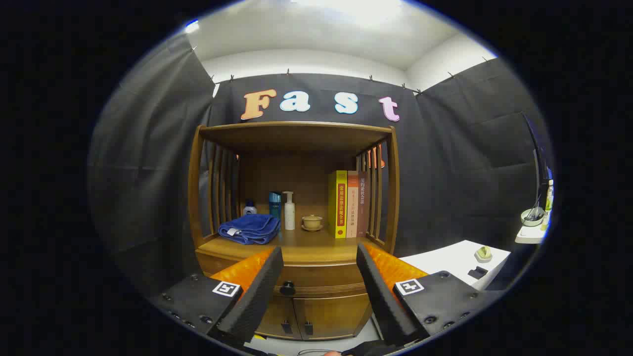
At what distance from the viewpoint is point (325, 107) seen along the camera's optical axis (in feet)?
3.79

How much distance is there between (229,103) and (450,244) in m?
2.41

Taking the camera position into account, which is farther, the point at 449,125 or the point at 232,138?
the point at 449,125

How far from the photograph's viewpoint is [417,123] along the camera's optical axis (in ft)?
4.05

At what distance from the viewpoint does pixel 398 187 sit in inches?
15.72

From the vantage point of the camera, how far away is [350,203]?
0.59 meters

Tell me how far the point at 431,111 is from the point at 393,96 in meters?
0.42

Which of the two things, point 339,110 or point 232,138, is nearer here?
point 232,138

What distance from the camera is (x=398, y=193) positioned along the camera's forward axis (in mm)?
396

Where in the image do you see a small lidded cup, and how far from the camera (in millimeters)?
(312, 222), 669 millimeters

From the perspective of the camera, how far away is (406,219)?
3.794 ft

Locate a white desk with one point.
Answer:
(457, 261)

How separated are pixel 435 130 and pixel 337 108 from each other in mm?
957

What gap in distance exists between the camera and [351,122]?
3.841ft

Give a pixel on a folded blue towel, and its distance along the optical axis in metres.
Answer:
[249,229], 0.486 metres

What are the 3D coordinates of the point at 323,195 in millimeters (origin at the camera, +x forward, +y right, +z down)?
(759, 10, 57)

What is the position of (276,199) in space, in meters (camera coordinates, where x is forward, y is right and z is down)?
(0.670, -0.191, 0.071)

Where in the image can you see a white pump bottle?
(289,211)

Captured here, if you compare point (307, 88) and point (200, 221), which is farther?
point (307, 88)

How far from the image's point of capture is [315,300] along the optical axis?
1.187 ft

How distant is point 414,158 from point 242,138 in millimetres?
1278
